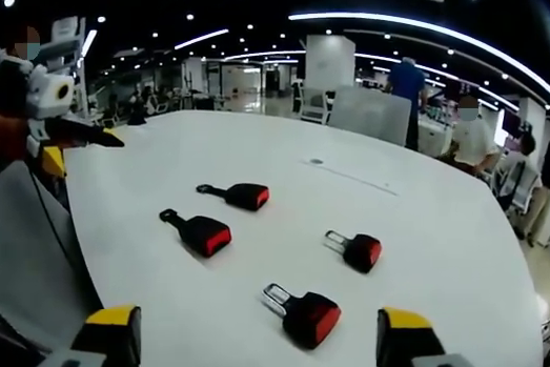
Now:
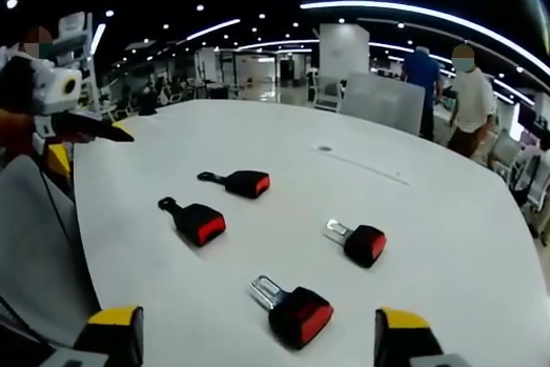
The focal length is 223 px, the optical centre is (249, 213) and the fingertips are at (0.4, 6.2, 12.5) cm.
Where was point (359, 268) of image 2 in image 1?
[358, 274]
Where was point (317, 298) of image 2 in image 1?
[326, 301]
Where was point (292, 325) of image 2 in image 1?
[307, 326]
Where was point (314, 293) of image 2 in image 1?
[324, 297]
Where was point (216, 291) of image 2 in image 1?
[227, 300]
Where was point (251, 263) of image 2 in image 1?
[258, 272]
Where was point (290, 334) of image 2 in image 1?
[304, 336]
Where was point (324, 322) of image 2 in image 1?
[333, 323]
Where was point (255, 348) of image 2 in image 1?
[268, 350]
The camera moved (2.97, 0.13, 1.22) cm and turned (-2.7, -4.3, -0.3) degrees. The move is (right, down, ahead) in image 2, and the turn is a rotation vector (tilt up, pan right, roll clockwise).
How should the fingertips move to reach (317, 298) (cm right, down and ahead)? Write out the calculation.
Match in image 1: (326, 301)
Lens distortion: too large to triangulate
Depth by eye ≈ 19.0 cm
Right of the camera ≈ 6.3 cm
Down from the camera ≈ 7.8 cm
From the fingertips = (right, down, depth) − fingertips = (6.3, 7.8, 19.0) − (0.4, 6.2, 12.5) = (5.9, 1.6, 6.5) cm
Between the fingers? no
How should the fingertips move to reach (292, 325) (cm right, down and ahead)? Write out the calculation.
Match in image 1: (307, 326)
Lens distortion: too large to triangulate
Depth by eye ≈ 17.4 cm
Right of the camera ≈ 3.7 cm
Down from the camera ≈ 9.7 cm
From the fingertips = (right, down, depth) − fingertips = (3.7, 9.7, 17.4) − (0.4, 6.2, 12.5) = (3.3, 3.5, 4.9) cm
Between the fingers? no
